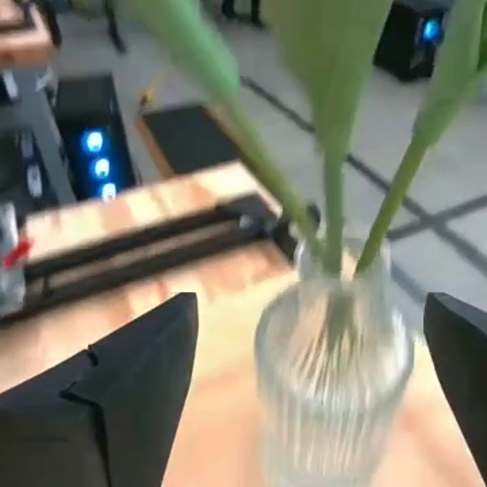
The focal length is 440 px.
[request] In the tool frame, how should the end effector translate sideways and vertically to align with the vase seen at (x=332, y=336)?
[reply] Right: 0.2 inches, down: 0.9 inches.
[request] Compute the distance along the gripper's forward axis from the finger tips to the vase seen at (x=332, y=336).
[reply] 1.0 inches.
